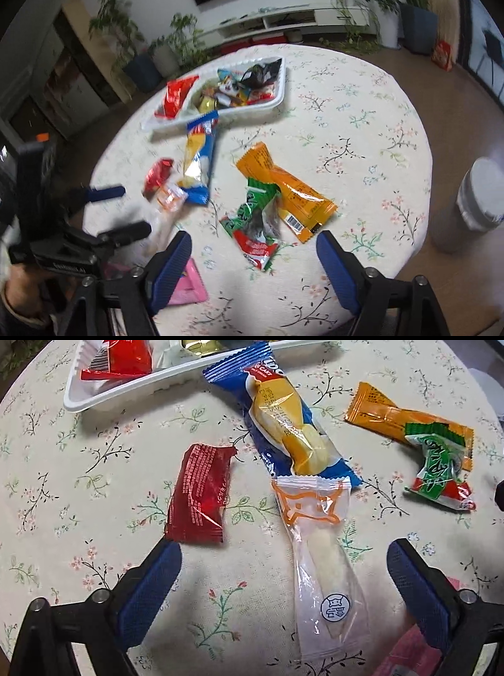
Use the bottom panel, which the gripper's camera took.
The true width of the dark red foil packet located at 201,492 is three centimetres.
